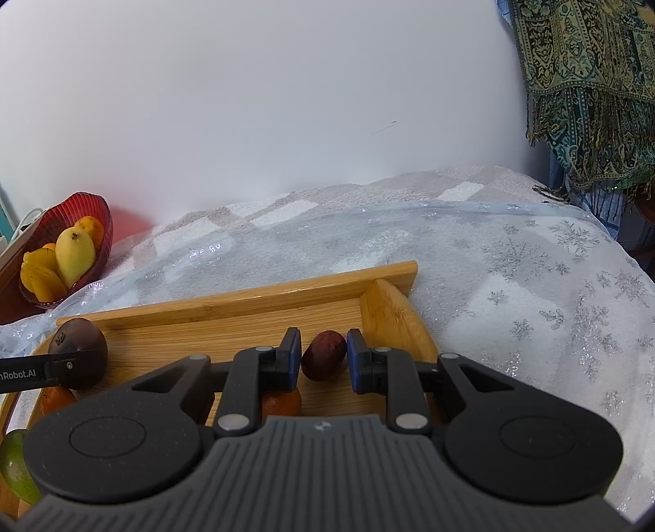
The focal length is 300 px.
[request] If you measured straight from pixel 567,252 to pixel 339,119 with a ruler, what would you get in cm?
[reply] Roughly 35.7cm
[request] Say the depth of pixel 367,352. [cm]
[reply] Roughly 10.2cm
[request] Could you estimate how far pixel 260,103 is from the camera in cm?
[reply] Roughly 40.6cm
